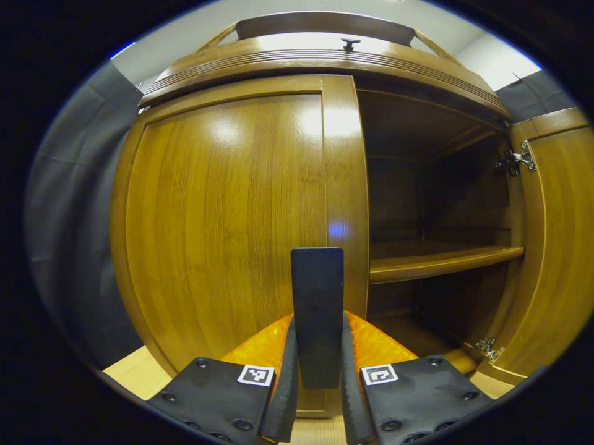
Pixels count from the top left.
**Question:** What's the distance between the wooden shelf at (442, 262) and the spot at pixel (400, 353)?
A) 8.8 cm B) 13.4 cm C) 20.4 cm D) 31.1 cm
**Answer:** B

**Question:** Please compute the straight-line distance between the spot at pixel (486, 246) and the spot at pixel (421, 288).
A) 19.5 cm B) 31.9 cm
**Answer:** B

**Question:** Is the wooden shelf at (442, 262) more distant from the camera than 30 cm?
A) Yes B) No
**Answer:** B

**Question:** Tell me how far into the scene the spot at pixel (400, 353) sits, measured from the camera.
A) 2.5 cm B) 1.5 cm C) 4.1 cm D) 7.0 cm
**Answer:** D

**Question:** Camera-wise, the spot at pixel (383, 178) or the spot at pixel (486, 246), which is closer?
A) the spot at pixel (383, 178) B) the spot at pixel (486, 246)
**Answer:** B

